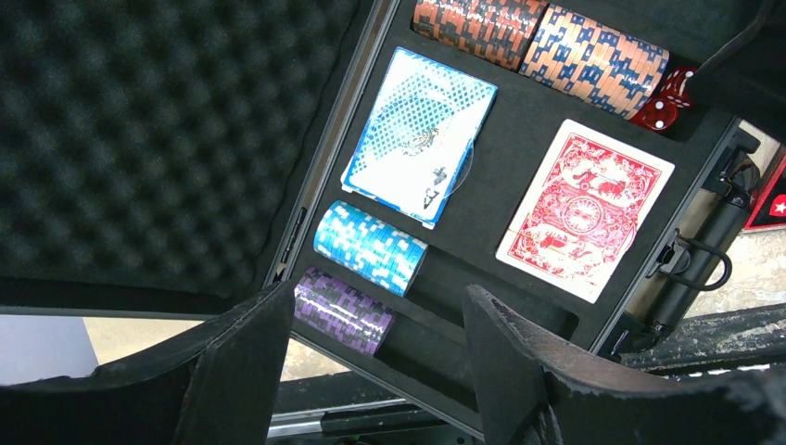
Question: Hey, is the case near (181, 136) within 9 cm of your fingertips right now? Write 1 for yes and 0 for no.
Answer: 0

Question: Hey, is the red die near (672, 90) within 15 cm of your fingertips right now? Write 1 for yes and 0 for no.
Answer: 0

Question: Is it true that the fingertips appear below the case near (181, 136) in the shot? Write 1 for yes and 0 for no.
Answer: 1

